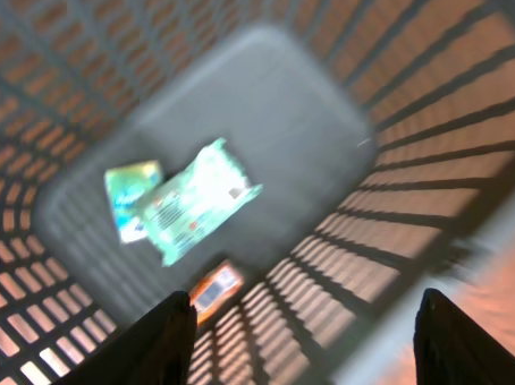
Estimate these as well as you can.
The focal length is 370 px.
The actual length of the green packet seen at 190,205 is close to 12 centimeters.
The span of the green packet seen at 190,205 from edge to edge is 7 centimeters.
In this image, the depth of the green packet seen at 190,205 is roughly 38 centimeters.
